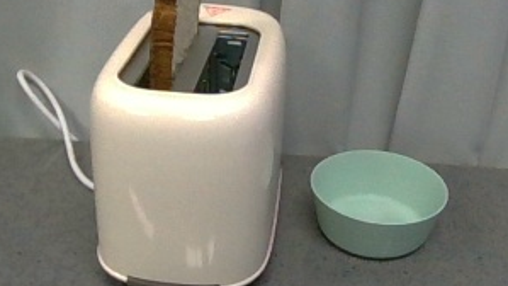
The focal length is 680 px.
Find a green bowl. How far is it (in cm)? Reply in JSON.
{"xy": [379, 201], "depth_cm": 64.1}
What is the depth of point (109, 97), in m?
0.44
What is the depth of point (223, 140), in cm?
44.0
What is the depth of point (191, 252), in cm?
48.3
